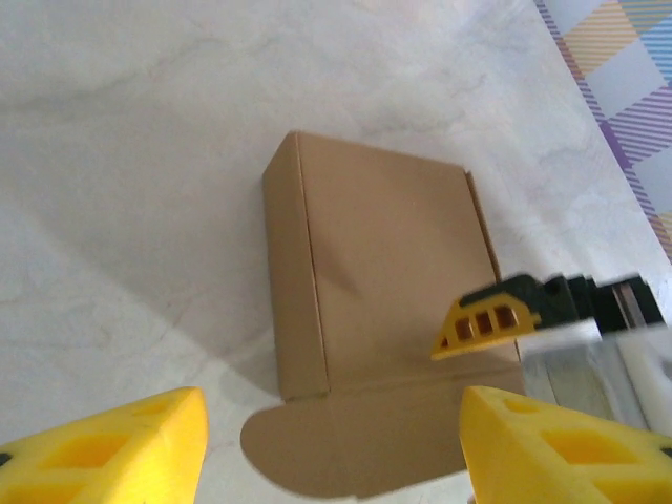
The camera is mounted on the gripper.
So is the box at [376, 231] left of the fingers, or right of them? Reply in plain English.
From the hand's current position, the box at [376, 231] is to the right.
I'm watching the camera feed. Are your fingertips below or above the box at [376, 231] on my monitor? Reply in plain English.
The fingertips appear below the box at [376, 231] in the image.
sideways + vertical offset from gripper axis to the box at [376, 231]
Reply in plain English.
To center the box at [376, 231] on the tool axis, the gripper moves 1.1 inches right and 1.0 inches down.
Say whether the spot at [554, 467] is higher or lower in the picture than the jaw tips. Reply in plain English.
The spot at [554, 467] is lower in the picture.
